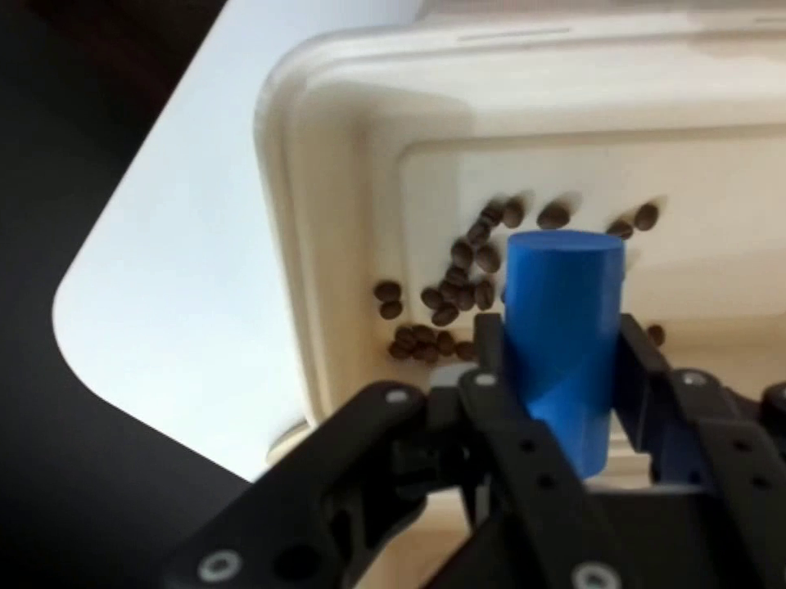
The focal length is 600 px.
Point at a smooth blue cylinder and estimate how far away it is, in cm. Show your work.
Location: (563, 263)
Edges: (505, 347), (614, 357)
Span in the image = sqrt((614 - 505)^2 + (357 - 347)^2) = 109 px
Real span: about 2.7 cm
Depth = focal length * real span / span in the image = 600 * 2.7 / 109 = 14.9 cm
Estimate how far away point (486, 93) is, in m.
0.21
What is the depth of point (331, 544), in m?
0.08
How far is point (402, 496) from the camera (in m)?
0.12
